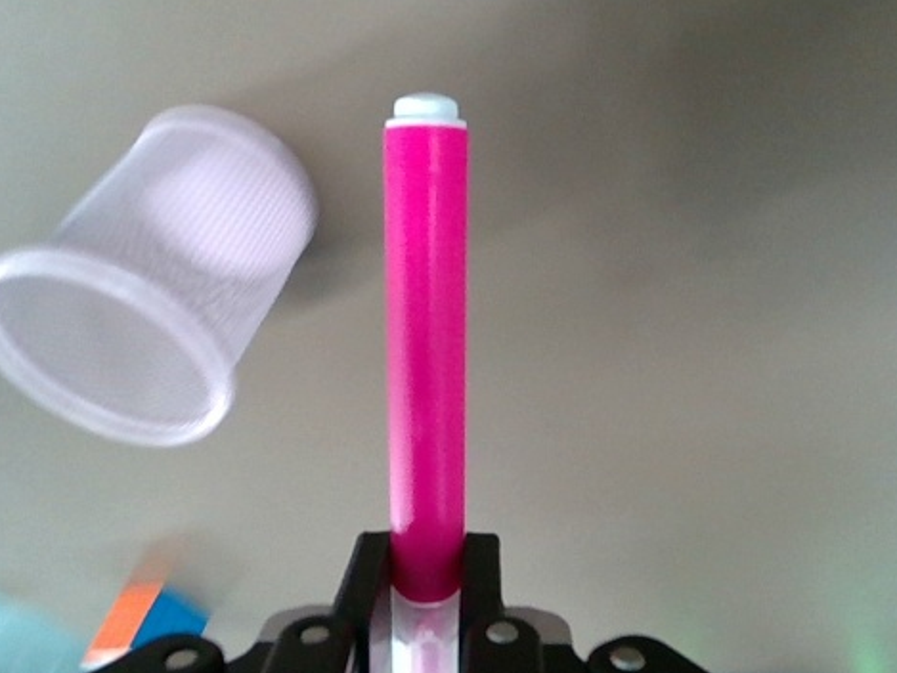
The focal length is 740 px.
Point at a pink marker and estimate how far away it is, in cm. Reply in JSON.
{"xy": [425, 140], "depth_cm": 12.3}
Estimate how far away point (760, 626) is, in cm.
49.4
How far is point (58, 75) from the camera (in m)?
0.290
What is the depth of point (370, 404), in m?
0.403
